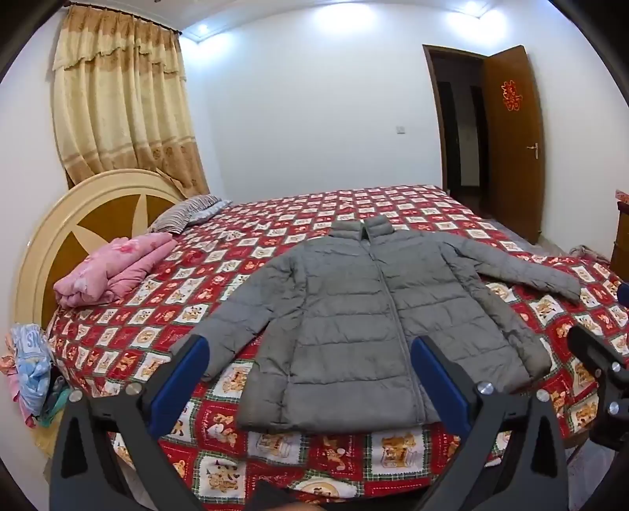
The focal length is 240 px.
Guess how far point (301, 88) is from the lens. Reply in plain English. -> Close to 2.03 m.
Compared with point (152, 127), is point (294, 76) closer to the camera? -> no
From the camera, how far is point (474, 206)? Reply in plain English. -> Looks like 2.99 m.
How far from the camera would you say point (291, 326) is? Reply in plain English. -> Its depth is about 0.43 m.
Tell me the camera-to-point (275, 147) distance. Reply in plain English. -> I'd say 2.38 m.
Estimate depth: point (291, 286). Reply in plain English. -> Around 0.54 m.
